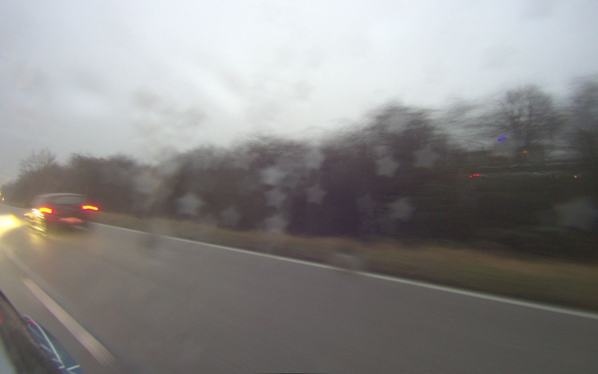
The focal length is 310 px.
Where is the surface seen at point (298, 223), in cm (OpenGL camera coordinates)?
(17, -146, -1224)

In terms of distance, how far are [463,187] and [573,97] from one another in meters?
6.82

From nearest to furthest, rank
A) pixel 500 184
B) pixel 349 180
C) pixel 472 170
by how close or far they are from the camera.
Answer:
pixel 500 184 → pixel 472 170 → pixel 349 180

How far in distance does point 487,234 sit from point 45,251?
1207cm

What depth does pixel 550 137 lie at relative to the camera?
7.50m

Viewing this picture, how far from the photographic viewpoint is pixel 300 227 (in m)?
12.2

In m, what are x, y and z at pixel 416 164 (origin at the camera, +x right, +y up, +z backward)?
(3.64, 0.62, -9.27)

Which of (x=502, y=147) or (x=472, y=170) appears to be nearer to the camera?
(x=472, y=170)

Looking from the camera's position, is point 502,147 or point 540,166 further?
point 502,147

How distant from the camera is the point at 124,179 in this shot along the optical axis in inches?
1053

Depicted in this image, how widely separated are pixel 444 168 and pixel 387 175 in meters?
1.77

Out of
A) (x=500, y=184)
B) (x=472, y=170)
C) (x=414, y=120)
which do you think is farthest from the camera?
(x=414, y=120)

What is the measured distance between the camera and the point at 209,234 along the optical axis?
34.1ft

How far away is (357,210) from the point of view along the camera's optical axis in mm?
10935

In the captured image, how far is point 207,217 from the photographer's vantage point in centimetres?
1669

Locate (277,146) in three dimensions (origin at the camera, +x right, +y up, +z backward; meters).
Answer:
(-1.03, 2.31, -18.93)

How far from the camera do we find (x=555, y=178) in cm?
727

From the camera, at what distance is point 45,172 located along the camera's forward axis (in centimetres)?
4956

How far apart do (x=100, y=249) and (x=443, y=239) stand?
10.9m

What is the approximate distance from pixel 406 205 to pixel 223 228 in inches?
292

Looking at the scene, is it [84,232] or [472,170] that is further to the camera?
[84,232]

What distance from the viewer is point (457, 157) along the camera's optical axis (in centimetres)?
1081

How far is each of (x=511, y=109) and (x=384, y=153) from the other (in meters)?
4.96
